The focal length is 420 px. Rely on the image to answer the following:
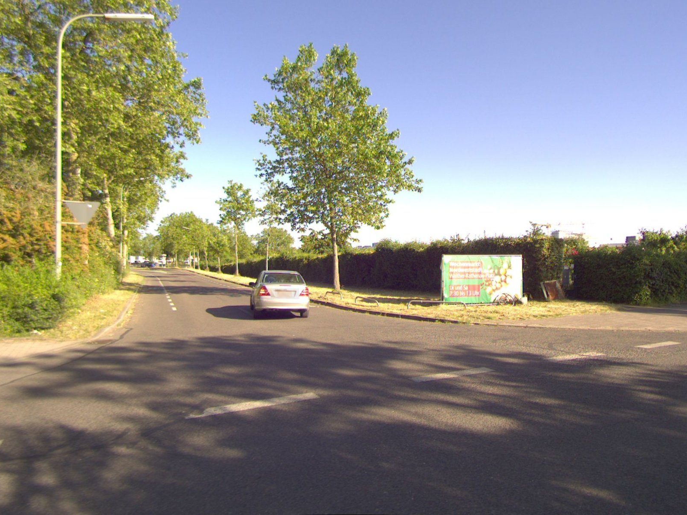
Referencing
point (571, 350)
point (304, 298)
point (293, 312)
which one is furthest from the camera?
point (293, 312)

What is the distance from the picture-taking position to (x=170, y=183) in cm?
3019

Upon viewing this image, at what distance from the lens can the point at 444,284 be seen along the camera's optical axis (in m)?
15.7

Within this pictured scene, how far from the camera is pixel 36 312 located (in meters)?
9.39

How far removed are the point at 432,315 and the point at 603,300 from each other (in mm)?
6920

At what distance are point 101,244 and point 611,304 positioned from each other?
25006 millimetres

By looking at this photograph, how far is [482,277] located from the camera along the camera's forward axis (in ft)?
53.0

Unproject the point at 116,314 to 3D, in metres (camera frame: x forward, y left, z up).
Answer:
(12.73, 6.77, -1.63)

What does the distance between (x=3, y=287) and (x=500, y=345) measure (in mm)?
10459

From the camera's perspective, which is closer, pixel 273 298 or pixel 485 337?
pixel 485 337

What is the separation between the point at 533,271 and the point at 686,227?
22451 millimetres

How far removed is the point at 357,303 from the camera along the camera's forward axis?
52.3 ft

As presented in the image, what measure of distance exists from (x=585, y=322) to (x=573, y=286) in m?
8.05

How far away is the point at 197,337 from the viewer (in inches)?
363

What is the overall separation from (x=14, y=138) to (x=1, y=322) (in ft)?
23.0

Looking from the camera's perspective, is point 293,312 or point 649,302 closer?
point 293,312

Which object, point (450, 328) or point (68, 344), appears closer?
point (68, 344)

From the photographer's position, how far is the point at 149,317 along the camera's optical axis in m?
12.5

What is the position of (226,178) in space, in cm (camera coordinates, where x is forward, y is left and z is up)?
(4587, 1257, 818)

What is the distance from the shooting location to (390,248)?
91.9ft

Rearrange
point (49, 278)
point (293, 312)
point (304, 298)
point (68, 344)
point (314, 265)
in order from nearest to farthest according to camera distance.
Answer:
point (68, 344), point (49, 278), point (304, 298), point (293, 312), point (314, 265)

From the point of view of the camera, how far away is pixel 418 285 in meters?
25.0

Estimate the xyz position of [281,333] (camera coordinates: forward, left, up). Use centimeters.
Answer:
(950, 139, -163)
